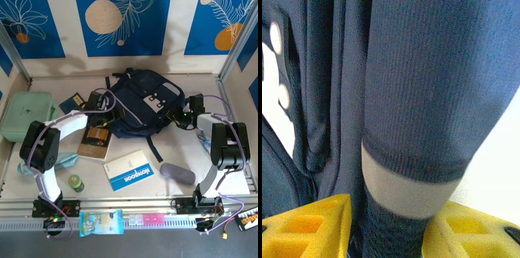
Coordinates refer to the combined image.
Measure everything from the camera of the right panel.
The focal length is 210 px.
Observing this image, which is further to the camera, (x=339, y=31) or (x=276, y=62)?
(x=276, y=62)

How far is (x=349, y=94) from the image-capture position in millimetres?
88

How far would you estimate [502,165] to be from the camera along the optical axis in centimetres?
10.1

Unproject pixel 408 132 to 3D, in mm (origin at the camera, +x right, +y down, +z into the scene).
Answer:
(5, 1, 57)

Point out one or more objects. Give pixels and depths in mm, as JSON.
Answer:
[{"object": "blue strap", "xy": [426, 108], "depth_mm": 53}]

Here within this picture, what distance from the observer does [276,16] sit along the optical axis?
0.104 meters

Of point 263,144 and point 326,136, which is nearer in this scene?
point 326,136

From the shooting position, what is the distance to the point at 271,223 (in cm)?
6.4

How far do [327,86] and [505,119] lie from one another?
85mm

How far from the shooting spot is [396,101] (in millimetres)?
56

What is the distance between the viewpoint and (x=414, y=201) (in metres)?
0.063

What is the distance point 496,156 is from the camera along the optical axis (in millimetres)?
102

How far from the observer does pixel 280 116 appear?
0.134 m

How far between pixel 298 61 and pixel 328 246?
0.090 meters

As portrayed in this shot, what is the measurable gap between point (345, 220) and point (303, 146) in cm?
6.4

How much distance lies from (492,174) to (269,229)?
0.317 ft

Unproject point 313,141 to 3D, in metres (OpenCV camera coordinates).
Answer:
(-0.044, 0.007, 0.117)

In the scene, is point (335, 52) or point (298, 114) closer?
point (335, 52)
